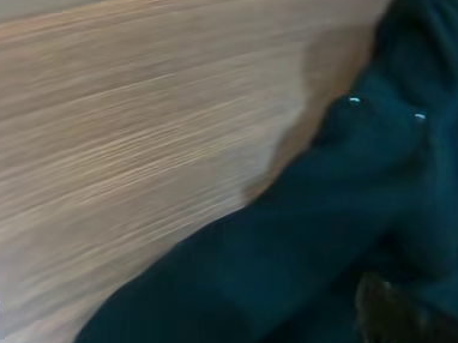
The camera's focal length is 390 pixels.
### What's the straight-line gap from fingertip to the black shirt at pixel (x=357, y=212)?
18.5 centimeters

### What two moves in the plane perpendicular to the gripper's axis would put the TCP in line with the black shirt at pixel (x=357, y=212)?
11.3 centimeters to the right, then 6.8 centimeters down

